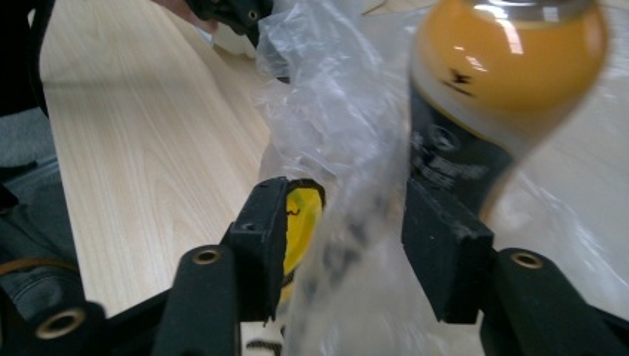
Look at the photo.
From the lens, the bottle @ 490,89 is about 0.10 metres away.
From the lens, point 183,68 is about 0.33 metres away.
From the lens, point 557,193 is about 0.20 metres away.
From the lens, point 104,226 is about 0.23 metres away.
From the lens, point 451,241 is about 0.07 metres away.
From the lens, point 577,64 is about 0.09 metres away.
